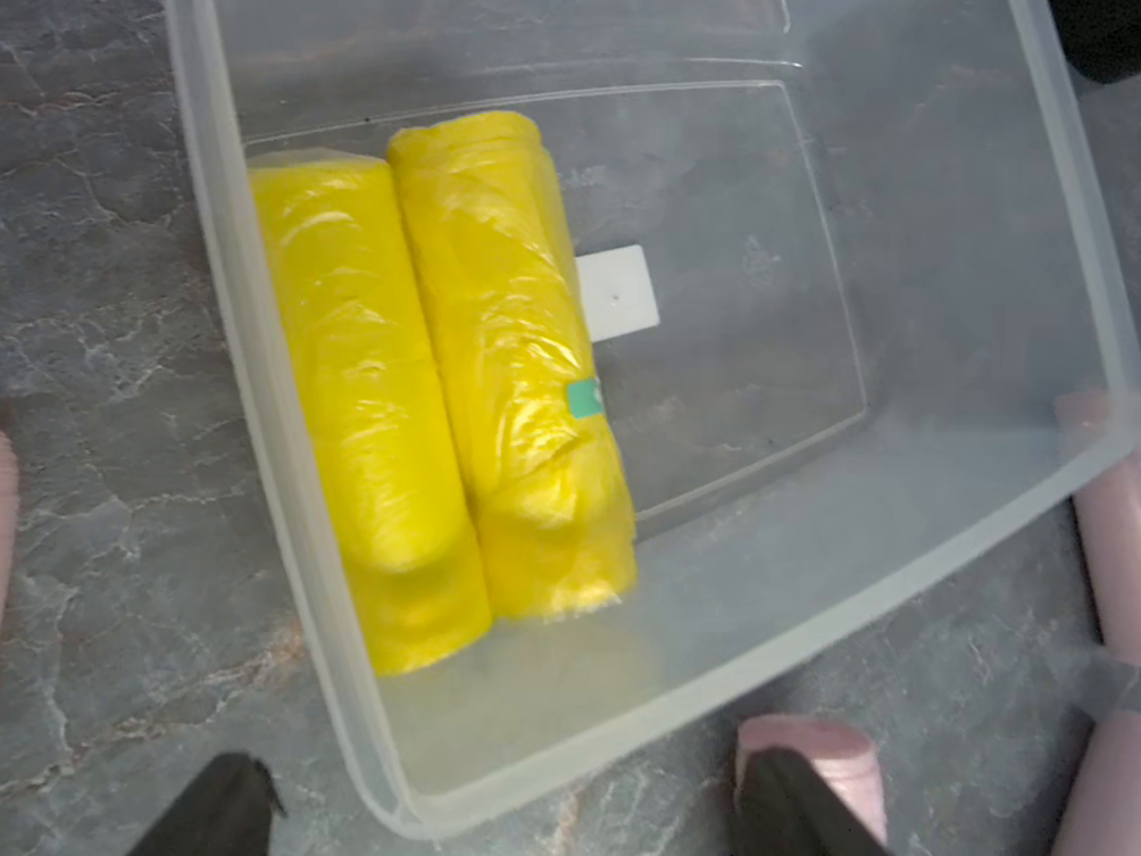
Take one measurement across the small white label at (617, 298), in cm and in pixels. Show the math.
Physical size: about 3.1 cm
Endpoints: (606, 250), (626, 334)
Size in the image = sqrt((626 - 606)^2 + (334 - 250)^2) = 86 px
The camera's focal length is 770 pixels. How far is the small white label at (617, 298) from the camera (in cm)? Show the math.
Distance = focal length * physical size / size in the image = 770 * 3.1 / 86 = 27.8 cm
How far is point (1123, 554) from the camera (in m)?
0.370
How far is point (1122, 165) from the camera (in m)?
0.469
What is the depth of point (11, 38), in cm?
21.9
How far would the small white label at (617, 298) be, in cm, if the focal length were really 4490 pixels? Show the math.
Distance = focal length * physical size / size in the image = 4490 * 3.1 / 86 = 161.8 cm
